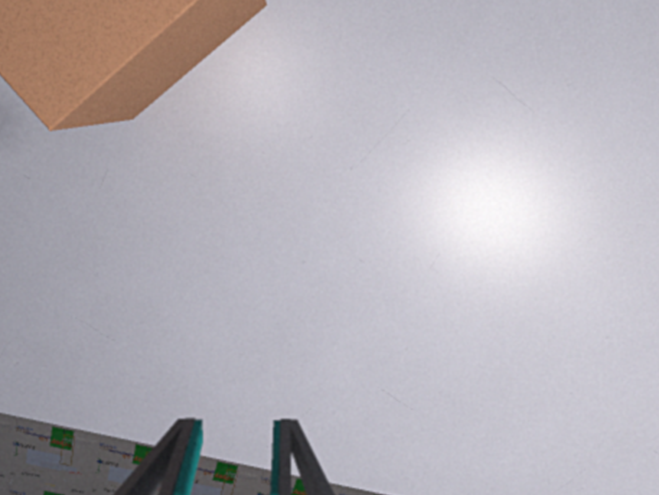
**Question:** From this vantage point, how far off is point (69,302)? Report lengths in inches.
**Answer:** 10.6 inches

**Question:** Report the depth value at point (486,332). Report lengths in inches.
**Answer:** 11.8 inches

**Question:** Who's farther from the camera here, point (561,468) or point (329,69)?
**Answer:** point (561,468)

